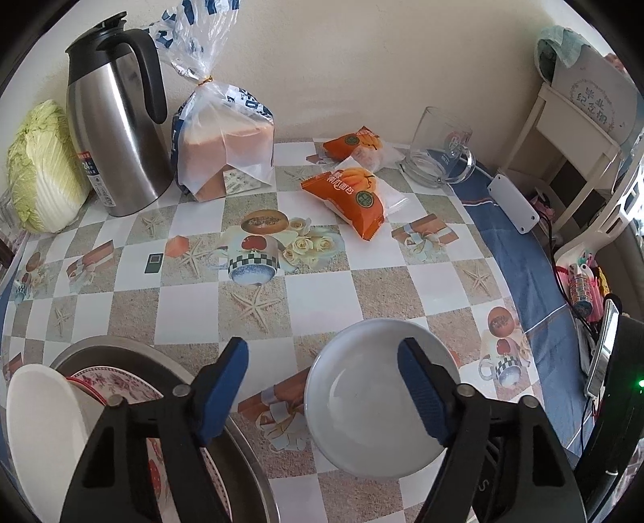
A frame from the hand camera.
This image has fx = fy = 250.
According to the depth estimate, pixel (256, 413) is 173 mm from the camera.
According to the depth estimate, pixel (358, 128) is 383 mm from the camera.
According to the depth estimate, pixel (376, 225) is 267 mm from the camera.
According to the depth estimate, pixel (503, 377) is 206 mm from the camera.
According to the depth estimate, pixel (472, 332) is 231 mm from the camera.
